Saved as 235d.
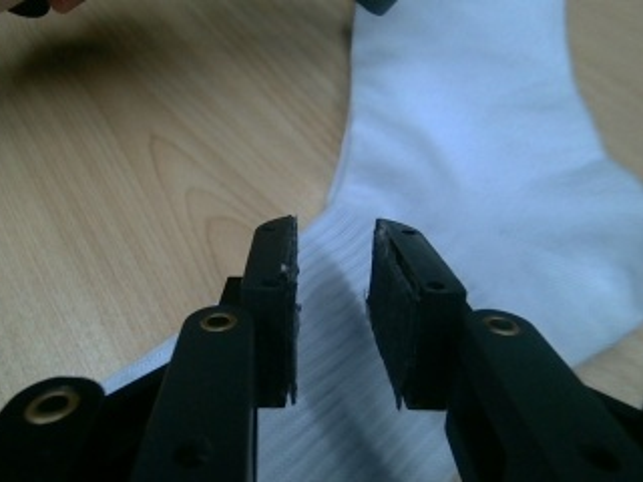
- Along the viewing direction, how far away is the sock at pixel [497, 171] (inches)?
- Around 5.8in
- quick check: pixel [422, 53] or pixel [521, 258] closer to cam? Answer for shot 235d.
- Pixel [521, 258]
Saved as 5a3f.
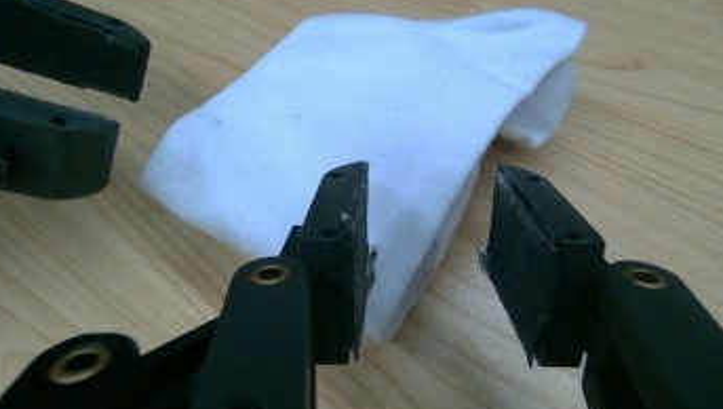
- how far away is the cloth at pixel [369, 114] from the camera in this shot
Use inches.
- Around 5.1in
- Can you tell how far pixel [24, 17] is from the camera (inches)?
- Around 5.2in
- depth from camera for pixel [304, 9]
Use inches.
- Around 8.9in
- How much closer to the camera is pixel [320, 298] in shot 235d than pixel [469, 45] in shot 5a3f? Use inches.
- 0.8in
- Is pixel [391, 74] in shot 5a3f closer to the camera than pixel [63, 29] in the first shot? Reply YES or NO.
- YES
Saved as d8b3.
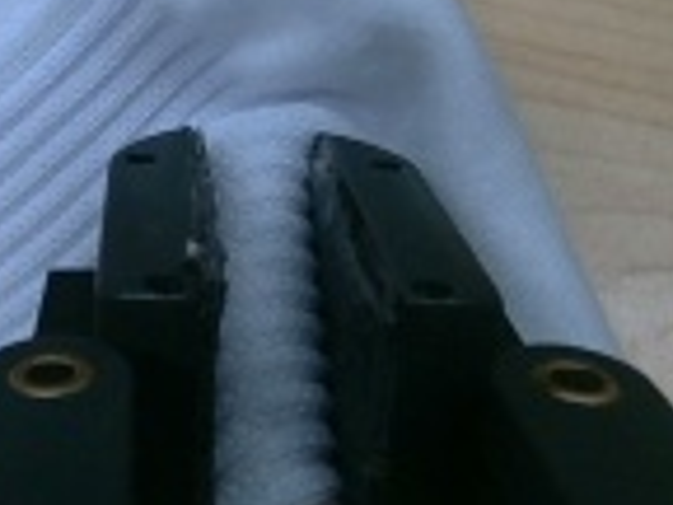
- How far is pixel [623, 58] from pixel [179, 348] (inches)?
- Around 3.4in
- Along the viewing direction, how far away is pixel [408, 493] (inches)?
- Around 3.1in
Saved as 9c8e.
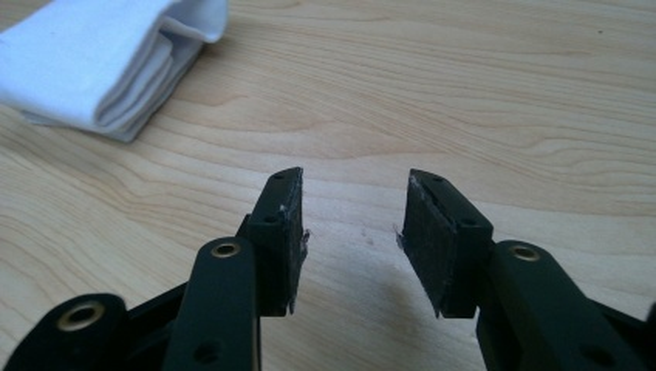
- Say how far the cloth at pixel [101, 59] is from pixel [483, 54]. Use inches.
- Around 7.6in
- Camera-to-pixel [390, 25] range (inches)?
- Around 8.3in
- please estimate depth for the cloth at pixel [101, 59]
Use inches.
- Around 6.0in
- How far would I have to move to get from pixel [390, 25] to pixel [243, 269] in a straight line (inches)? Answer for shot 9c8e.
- Around 7.7in
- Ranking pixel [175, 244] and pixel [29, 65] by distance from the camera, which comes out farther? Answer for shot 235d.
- Pixel [29, 65]
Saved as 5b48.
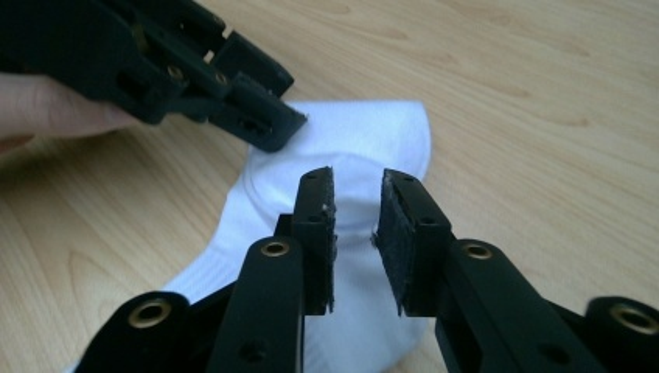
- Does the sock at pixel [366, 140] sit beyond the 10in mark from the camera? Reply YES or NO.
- NO
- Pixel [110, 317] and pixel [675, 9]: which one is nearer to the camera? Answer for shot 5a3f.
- Pixel [110, 317]
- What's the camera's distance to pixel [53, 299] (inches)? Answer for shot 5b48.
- Around 5.5in
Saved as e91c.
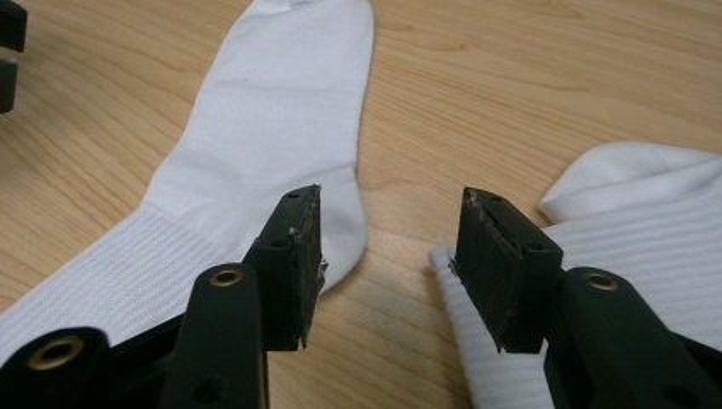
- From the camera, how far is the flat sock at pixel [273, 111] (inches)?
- Around 6.8in
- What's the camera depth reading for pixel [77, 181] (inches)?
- Around 6.2in
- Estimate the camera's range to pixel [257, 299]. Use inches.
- Around 2.5in
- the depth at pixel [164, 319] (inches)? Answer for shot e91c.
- Around 4.8in
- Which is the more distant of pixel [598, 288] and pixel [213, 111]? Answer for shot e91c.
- Pixel [213, 111]
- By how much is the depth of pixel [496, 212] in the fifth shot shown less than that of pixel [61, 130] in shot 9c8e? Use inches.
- 1.2in
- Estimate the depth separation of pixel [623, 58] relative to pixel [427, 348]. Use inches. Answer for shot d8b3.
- Around 2.5in
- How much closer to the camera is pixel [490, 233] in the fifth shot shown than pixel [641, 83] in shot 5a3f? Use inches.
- 1.1in
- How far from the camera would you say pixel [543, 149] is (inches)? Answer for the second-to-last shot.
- Around 6.7in
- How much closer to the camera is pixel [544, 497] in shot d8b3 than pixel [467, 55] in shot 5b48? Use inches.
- 5.8in
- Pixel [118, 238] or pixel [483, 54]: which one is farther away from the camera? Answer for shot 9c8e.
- Pixel [483, 54]
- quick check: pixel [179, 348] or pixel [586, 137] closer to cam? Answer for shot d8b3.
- Pixel [179, 348]
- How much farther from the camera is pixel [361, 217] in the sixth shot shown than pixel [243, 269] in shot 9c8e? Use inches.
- 3.0in
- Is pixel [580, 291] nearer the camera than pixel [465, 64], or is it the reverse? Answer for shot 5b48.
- Pixel [580, 291]
